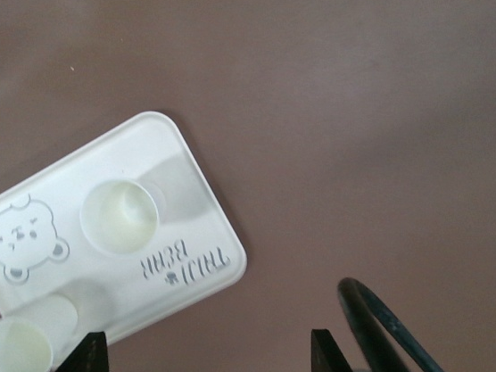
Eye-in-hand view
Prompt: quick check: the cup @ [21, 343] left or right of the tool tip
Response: left

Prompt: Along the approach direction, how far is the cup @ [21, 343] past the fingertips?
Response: 18.3 centimetres

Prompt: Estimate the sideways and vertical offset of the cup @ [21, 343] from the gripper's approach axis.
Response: 20.6 centimetres left and 10.2 centimetres down

